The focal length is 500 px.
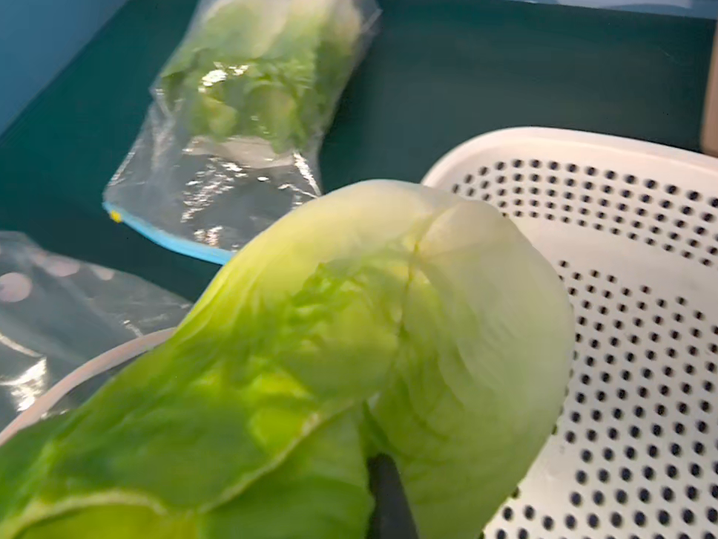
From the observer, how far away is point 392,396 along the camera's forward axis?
3.89 inches

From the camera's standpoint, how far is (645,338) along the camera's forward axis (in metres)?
0.341

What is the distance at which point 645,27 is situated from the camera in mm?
468

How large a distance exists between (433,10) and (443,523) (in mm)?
560

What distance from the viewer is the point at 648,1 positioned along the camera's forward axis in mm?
456

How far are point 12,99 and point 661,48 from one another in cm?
80.3

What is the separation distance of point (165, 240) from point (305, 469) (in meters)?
0.406

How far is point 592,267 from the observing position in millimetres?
370

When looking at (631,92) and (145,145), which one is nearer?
(631,92)

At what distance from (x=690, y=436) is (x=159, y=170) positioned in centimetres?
46.8

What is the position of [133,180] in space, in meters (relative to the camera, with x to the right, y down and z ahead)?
(-0.227, -0.086, 0.486)

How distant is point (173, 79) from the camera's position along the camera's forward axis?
467 millimetres

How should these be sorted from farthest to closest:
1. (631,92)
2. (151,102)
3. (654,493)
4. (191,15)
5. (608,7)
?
1. (191,15)
2. (151,102)
3. (608,7)
4. (631,92)
5. (654,493)

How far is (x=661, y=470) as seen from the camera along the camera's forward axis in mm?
310

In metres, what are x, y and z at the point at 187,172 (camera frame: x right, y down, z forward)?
(-0.168, -0.090, 0.471)

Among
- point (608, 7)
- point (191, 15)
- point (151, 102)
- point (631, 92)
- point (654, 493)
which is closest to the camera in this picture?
point (654, 493)

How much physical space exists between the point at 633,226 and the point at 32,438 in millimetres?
367

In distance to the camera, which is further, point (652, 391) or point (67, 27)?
point (67, 27)

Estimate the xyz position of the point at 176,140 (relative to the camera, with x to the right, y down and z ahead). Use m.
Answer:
(-0.187, -0.124, 0.492)

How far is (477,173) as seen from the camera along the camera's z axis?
1.135 ft

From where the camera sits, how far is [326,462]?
0.267 feet

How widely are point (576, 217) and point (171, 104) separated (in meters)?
0.382
